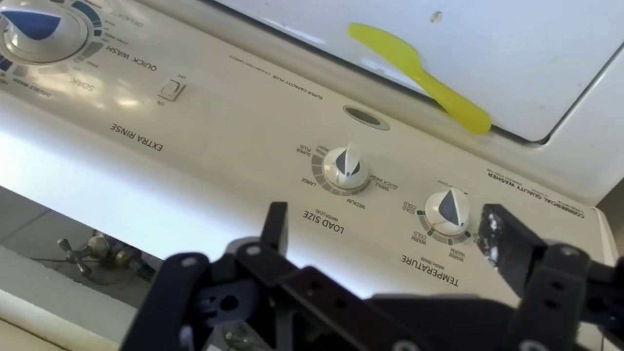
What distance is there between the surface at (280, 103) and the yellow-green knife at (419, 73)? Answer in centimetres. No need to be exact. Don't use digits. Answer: fourteen centimetres
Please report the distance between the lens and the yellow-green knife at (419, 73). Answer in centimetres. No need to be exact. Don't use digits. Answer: thirty-five centimetres
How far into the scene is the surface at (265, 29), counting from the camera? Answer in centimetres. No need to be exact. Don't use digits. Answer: thirty-seven centimetres
